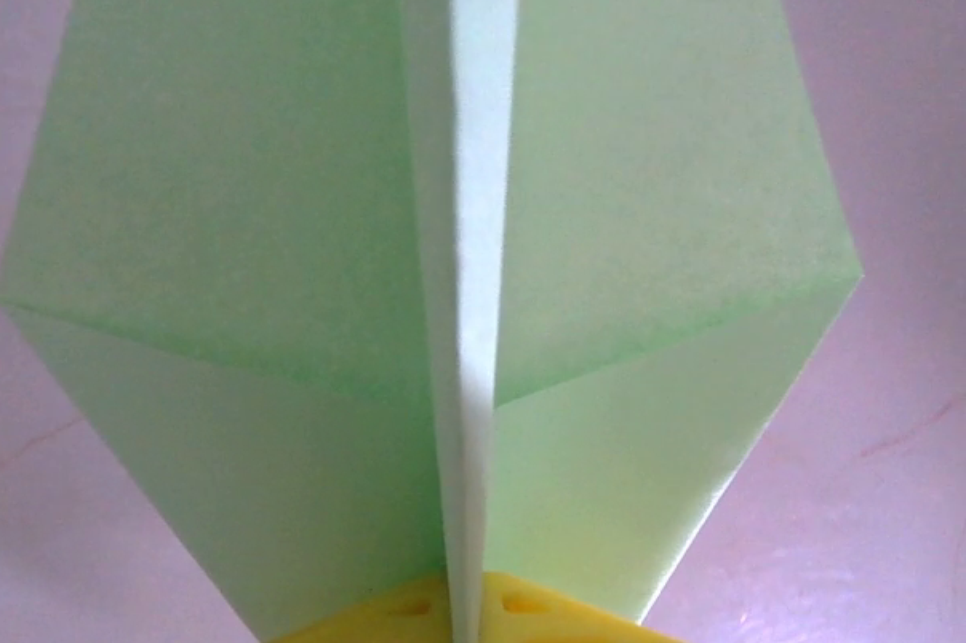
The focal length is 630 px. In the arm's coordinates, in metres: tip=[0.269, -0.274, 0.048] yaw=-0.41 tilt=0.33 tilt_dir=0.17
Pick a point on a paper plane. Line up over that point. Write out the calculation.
Paper plane: at (263, 306)
Going straight down, the gripper lands at: (424, 514)
Offset right in the image ~ -0.025 m
Offset up in the image ~ 0.047 m
Image right, in the arm's axes = (cos(yaw), sin(yaw)) = (cos(-0.41), sin(-0.41)) = (0.917, -0.399)
Image up, in the arm's axes = (-sin(yaw), cos(yaw)) = (0.399, 0.917)
Move = offset right * image right + offset up * image up = -0.025 * (0.917, -0.399) + 0.047 * (0.399, 0.917) = (-0.004, 0.053) m
New position = tip + move = (0.269, -0.274) + (-0.004, 0.053) = (0.265, -0.221) m
Length of the move = sqrt((-0.004)**2 + 0.053**2) = 0.053 m
Lined up to begin with (within 0.02 m)? 0.053 >= 0.02, so no
